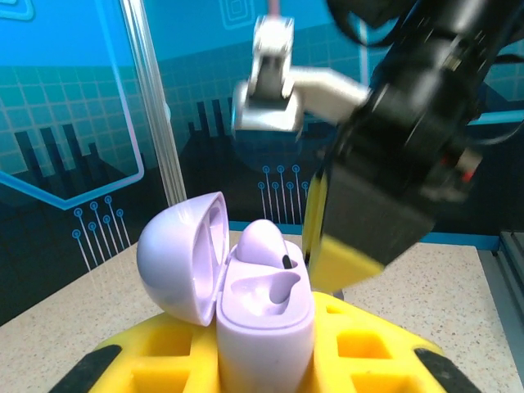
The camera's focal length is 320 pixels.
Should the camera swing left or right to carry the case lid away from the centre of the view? right
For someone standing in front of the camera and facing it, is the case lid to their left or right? right
